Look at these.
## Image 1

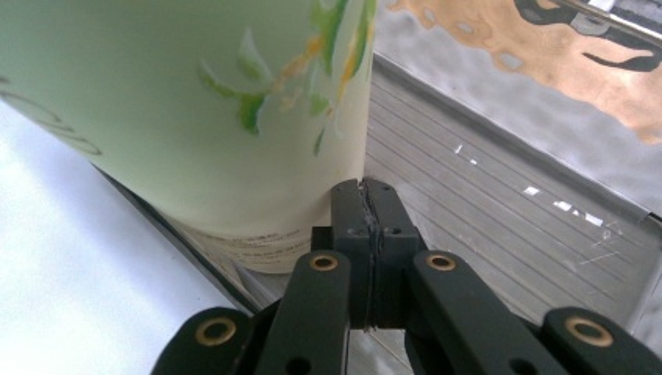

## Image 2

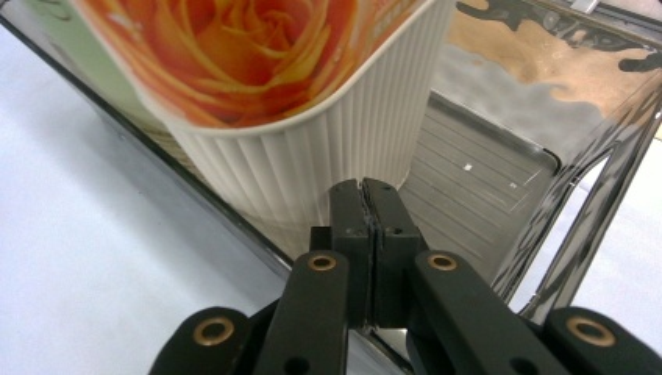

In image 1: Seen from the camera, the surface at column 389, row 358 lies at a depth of 14.0 cm.
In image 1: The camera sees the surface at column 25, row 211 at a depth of 18.4 cm.
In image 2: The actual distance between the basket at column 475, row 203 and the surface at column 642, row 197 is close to 8.9 cm.
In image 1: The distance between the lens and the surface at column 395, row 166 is 18.3 cm.
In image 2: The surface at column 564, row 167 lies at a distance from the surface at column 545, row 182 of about 1.2 cm.
